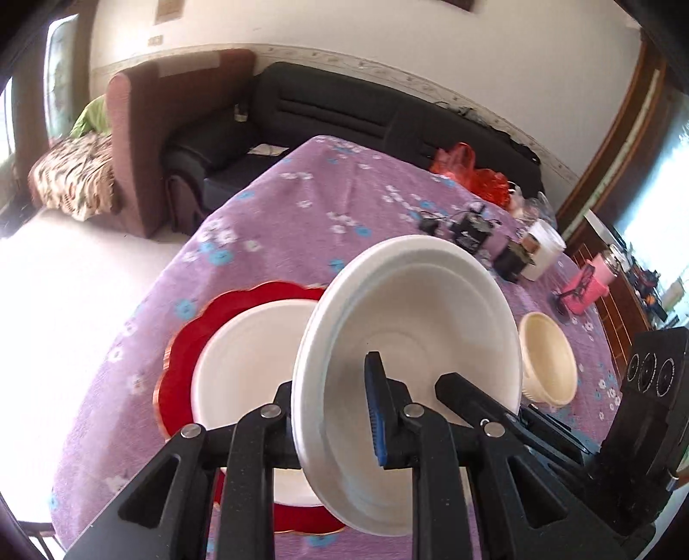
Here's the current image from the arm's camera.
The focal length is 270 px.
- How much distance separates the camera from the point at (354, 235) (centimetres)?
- The depth is 37.0 cm.
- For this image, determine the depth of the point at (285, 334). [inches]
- I'd say 7.5 in.
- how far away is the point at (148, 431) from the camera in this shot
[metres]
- About 0.149 m from the camera.
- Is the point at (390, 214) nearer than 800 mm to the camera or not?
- yes
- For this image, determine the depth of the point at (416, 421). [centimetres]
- Its depth is about 7.3 cm.
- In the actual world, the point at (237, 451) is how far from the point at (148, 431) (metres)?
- Approximately 0.175 m.
